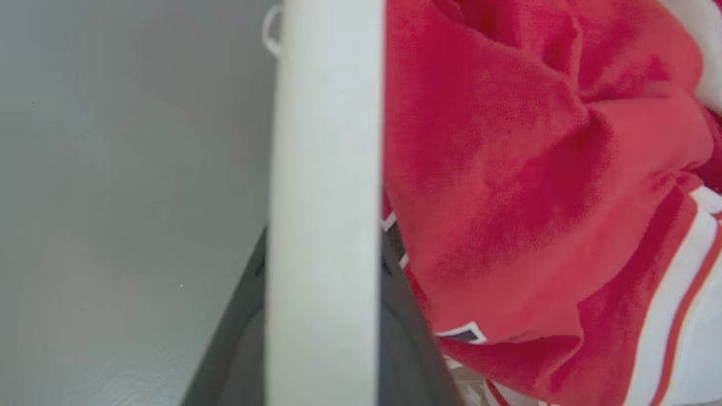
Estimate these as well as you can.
Question: Report the depth value at pixel (591, 338). Report lengths in cm.
Answer: 14.7 centimeters

Question: What's the z-distance of pixel (103, 333) from the camera, in cm?
Answer: 18.8 centimeters

Question: Let me know whether pixel (697, 306) is farther from the camera than 30 centimeters.
Answer: No

Question: For my depth test, please say which of pixel (637, 370) and pixel (60, 377) is the farther object.
Answer: Pixel (60, 377)

